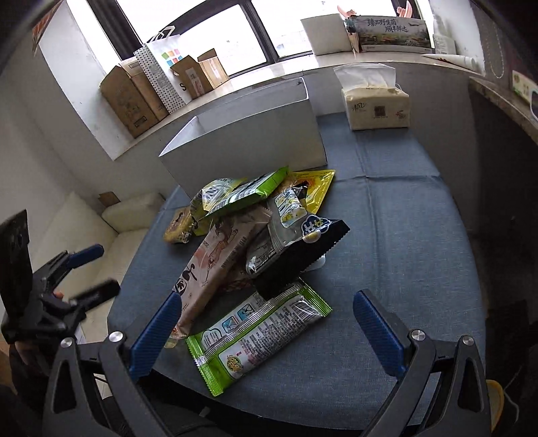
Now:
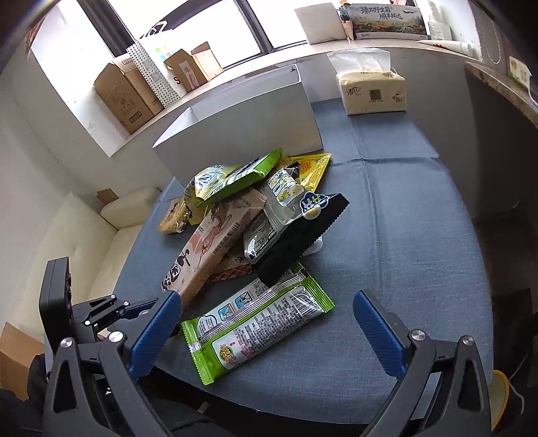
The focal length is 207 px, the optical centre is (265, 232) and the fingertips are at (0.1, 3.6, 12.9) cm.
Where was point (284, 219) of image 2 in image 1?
[284, 241]
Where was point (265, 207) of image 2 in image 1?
[269, 224]
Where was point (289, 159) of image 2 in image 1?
[293, 173]
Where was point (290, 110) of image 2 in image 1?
[296, 126]
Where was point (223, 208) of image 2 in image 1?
[227, 224]
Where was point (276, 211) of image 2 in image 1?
[278, 232]
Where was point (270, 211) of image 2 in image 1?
[273, 230]
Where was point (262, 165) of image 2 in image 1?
[266, 184]
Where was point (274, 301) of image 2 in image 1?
[275, 310]
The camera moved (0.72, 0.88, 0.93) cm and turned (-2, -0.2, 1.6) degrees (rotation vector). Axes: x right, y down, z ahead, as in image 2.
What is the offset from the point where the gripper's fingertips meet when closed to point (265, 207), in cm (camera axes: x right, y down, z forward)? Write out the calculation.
Match in image 1: (269, 224)
Lens distortion: too large to triangulate
Depth by eye ≈ 19.8 cm
Right of the camera = (x - centre x) · depth / focal length = (265 - 265) · 19.8 / 207 = 0.0 cm
Down from the camera = (y - centre y) · depth / focal length = (207 - 232) · 19.8 / 207 = -2.4 cm
Offset = (right, down, depth) - fingertips = (0.0, -2.4, 19.8) - (0.1, 3.6, 12.9) = (-0.1, -6.0, 6.9) cm
Between the fingers? no
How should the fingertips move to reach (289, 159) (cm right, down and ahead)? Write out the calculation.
Match in image 1: (293, 173)
Lens distortion: small
Without the rotation = (293, 173) rotated by (2, 0.2, -1.6) degrees = (292, 164)
Disparity in y = 164 - 159 = 5 px, too small to triangulate
Depth by eye ≈ 31.4 cm
Right of the camera ≈ 3.8 cm
Down from the camera ≈ -11.7 cm
Offset = (right, down, depth) - fingertips = (3.8, -11.7, 31.4) - (0.1, 3.6, 12.9) = (3.7, -15.3, 18.5) cm
Between the fingers? no
